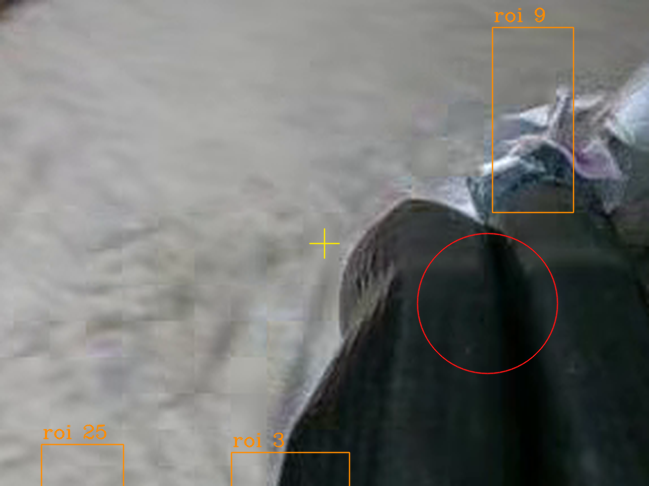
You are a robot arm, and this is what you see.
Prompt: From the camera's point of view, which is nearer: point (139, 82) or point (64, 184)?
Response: point (64, 184)

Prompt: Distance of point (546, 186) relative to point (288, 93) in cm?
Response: 88.9

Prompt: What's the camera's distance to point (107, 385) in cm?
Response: 64.5

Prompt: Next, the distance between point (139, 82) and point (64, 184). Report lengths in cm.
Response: 19.4

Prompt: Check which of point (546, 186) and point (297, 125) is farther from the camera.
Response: point (297, 125)

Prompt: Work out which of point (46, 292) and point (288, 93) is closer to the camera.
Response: point (46, 292)

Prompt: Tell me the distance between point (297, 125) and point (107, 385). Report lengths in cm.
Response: 36.9

